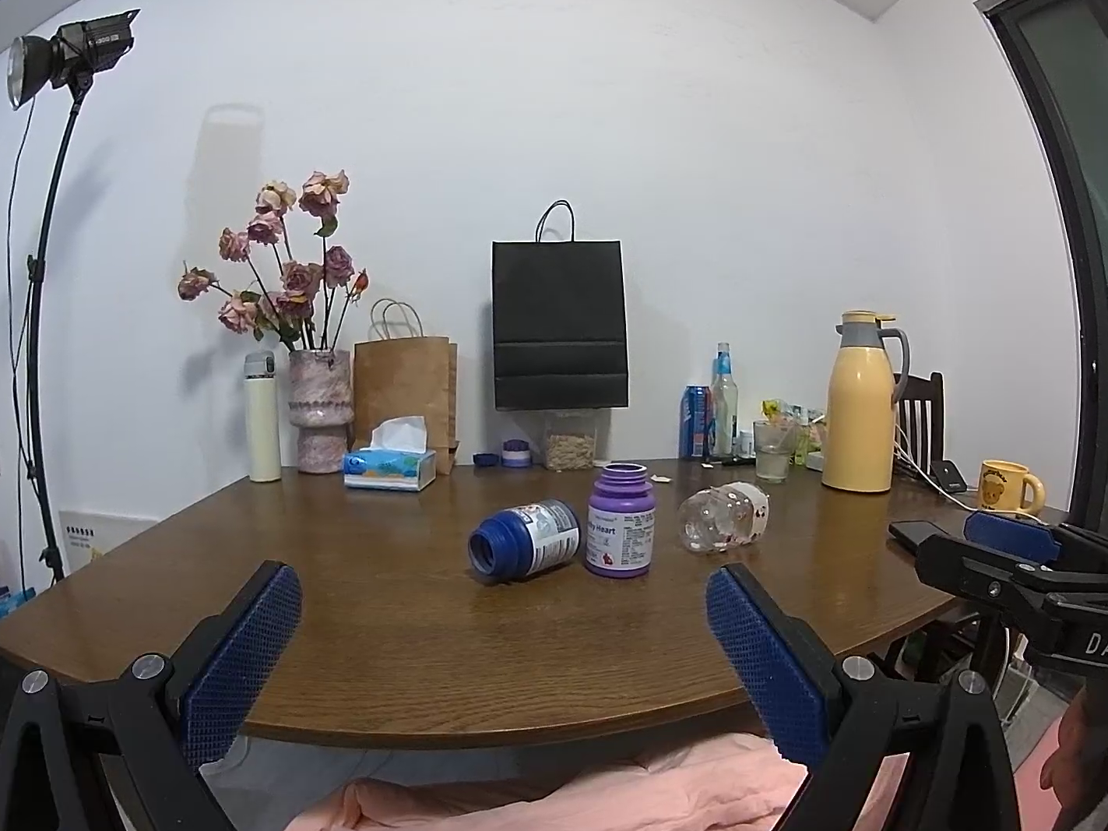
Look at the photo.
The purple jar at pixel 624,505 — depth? roughly 40.5 cm
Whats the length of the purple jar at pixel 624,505 roughly 10.5 cm
